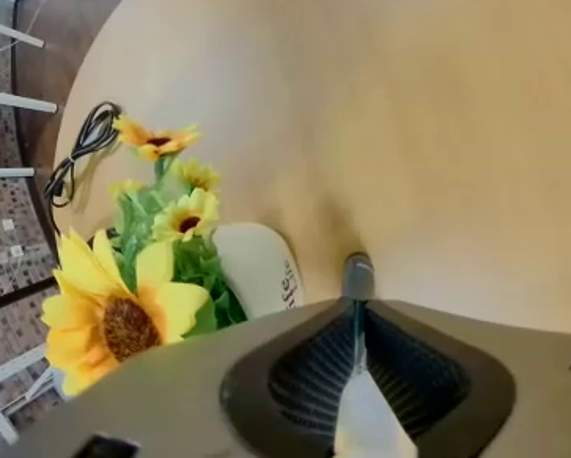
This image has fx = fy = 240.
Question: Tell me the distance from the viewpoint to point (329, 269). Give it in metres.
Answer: 0.218 metres.

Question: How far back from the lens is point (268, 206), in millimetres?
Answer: 222 millimetres.

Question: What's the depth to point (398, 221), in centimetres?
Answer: 18.8 centimetres.

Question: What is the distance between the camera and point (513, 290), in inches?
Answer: 6.6 inches.

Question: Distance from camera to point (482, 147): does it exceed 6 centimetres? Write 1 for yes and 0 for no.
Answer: 1

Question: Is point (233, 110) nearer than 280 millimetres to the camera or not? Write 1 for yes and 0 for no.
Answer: 1

